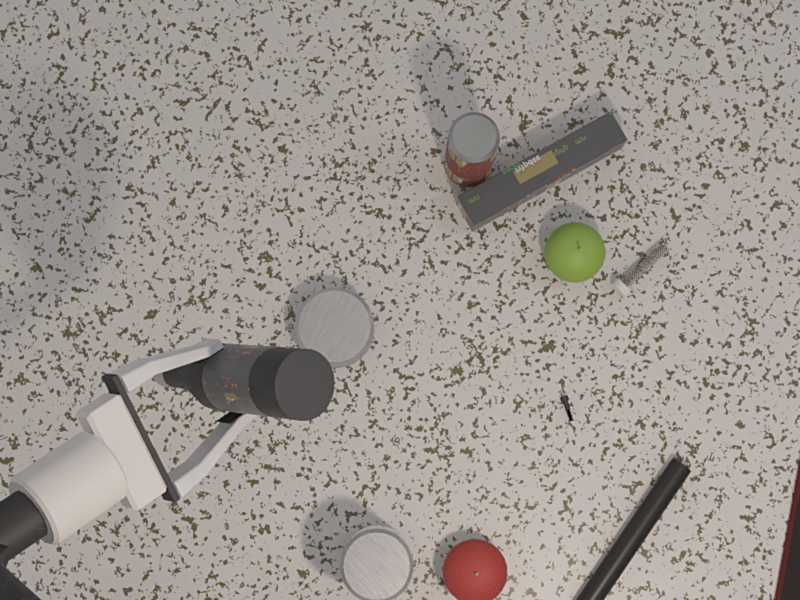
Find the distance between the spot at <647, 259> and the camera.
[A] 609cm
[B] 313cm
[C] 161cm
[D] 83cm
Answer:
C
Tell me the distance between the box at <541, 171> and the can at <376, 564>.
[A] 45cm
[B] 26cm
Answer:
A
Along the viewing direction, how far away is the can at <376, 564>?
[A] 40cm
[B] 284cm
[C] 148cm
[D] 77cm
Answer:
C
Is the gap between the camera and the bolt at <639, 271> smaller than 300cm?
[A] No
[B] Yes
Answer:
B
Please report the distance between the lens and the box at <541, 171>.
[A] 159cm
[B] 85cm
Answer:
A
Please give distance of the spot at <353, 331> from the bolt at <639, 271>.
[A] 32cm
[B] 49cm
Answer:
A
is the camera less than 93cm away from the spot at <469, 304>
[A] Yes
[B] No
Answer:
B
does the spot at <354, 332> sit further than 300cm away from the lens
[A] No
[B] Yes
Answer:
A
